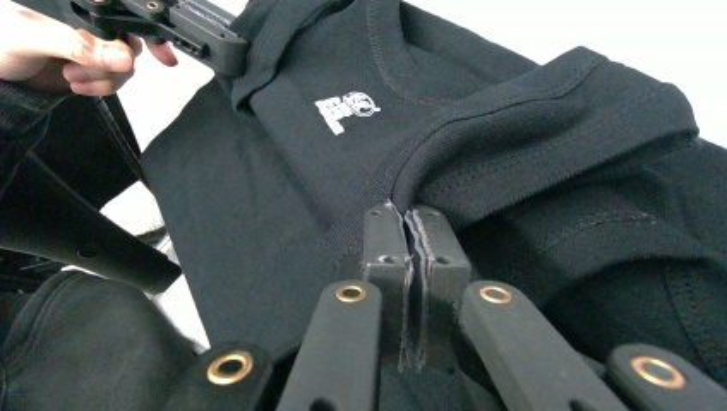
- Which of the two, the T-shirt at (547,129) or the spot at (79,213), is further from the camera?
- the spot at (79,213)
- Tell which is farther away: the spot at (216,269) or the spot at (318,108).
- the spot at (216,269)
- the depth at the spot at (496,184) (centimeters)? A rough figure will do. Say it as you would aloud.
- eleven centimetres
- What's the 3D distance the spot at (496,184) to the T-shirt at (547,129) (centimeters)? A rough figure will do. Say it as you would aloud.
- two centimetres
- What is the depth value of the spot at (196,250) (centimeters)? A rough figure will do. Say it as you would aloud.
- twenty-three centimetres
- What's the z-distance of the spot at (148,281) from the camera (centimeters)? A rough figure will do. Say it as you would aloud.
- forty-seven centimetres
